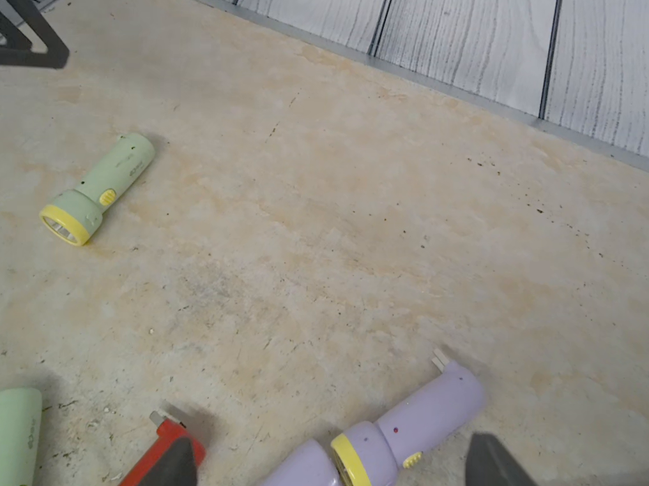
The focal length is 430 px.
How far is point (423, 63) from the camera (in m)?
0.55
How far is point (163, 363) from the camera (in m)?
0.36
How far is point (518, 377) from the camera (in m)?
0.36
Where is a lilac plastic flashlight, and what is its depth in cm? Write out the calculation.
Position in the image: (429, 404)
Edges: (341, 480), (473, 375)
Span in the image = √((473 − 341)² + (480 − 375)²) = 169 px
Physical span ≈ 11.9 cm
Distance = focal length × physical span ÷ span in the image = 430 × 11.9 ÷ 169 = 30.3 cm
